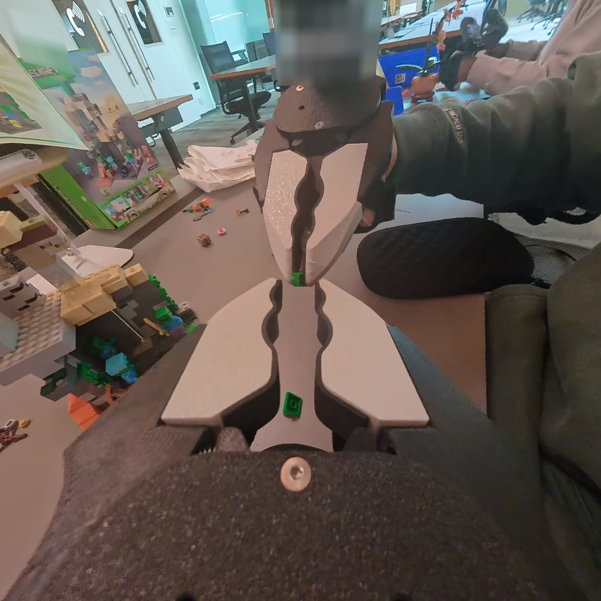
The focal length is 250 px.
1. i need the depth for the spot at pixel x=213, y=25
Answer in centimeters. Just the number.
451.2
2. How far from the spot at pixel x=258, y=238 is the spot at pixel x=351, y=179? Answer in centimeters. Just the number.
29.5
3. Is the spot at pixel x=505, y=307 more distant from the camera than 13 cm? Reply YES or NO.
YES
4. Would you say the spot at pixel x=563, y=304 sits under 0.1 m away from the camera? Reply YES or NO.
NO
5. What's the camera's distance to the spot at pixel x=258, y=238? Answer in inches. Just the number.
16.7
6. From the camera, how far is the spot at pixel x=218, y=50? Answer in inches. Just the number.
121.6
